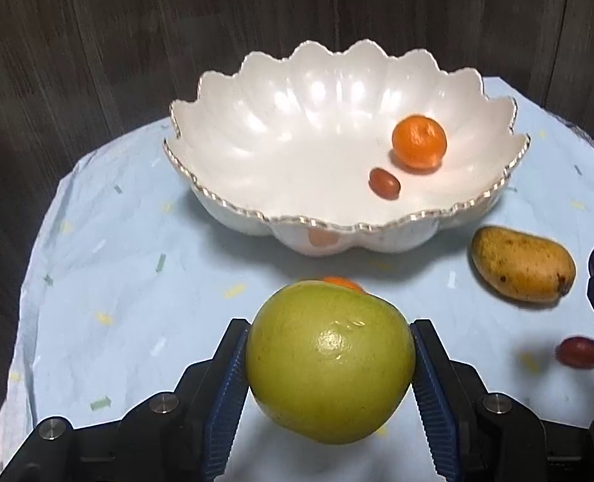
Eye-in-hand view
Q: Is the small red fruit at (580, 352) nearer the camera than pixel (317, 410), or is it the reverse? Use a full sentence.
A: When the small red fruit at (580, 352) and pixel (317, 410) are compared by distance to the camera, the closer is pixel (317, 410).
Q: By how much does the camera's distance to pixel (422, 286) exceed its distance to the green apple at (332, 364)? Use a full sentence.
A: Relative to the green apple at (332, 364), pixel (422, 286) is further back by 15.6cm.
Q: Estimate the camera's range to pixel (593, 277). Use a full sentence.
A: Pixel (593, 277) has a depth from the camera of 12.5cm.
Q: Depth of pixel (167, 71) from the viewer? Use a full sentence.
A: Pixel (167, 71) is at a depth of 46.1cm.
Q: Depth of pixel (449, 160) from the viewer? Use a full sentence.
A: Pixel (449, 160) sits 31.9cm from the camera.
